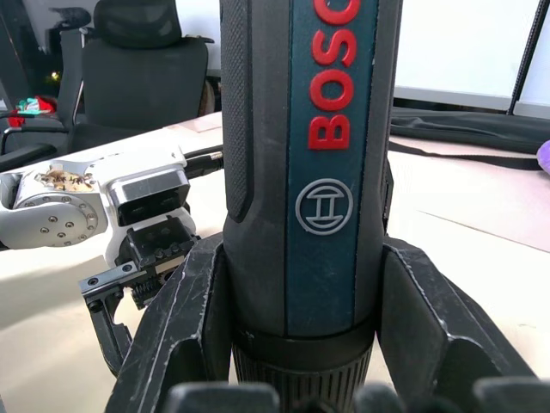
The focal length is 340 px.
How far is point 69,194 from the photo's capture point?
23.6 cm

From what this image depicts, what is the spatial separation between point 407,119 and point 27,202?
54.8 cm

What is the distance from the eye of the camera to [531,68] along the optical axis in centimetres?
64.6

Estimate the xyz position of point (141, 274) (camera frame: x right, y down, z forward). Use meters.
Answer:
(-0.078, 0.042, 0.195)

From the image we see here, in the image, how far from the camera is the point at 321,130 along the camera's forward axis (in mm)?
63

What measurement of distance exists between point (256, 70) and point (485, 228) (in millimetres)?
345

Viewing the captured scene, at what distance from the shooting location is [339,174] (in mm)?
65

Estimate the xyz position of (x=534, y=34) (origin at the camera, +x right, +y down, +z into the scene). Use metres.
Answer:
(0.488, -0.313, 0.631)

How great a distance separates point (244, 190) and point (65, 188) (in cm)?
22.5

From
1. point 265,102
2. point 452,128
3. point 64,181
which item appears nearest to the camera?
point 265,102

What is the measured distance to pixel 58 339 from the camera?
0.249m

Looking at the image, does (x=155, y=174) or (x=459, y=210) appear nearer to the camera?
(x=155, y=174)

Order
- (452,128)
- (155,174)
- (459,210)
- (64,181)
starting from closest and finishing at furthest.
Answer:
(155,174) → (64,181) → (459,210) → (452,128)

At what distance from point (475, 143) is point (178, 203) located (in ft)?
1.603

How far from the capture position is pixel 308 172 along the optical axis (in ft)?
0.209

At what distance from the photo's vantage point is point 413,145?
537mm

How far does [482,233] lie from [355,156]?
1.051 feet

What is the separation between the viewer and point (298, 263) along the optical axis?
0.068 metres

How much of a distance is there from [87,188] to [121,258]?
0.070 m

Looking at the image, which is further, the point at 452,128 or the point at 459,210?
the point at 452,128

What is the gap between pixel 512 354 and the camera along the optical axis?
55mm

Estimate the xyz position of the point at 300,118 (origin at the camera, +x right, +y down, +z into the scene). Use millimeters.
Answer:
(4, -15, 62)

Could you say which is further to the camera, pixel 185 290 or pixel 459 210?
pixel 459 210
